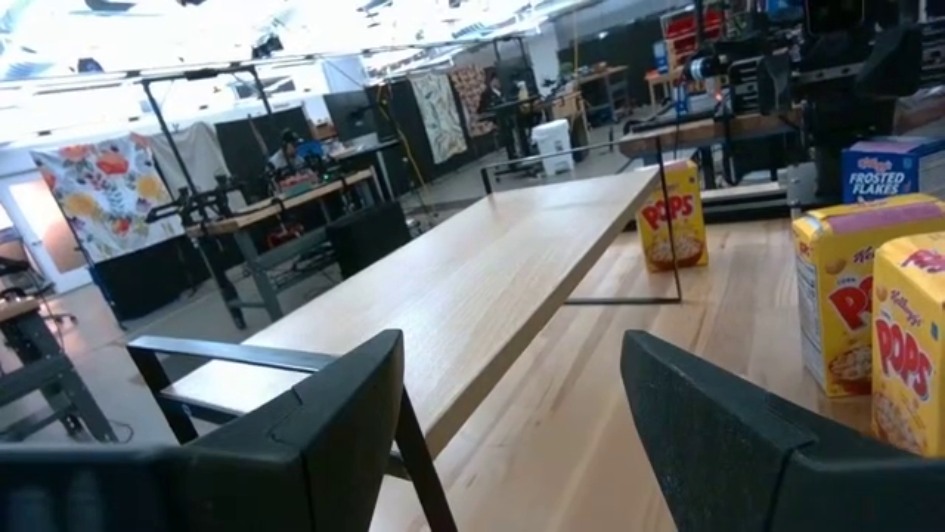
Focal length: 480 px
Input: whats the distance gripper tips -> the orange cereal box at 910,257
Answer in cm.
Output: About 23.7 cm
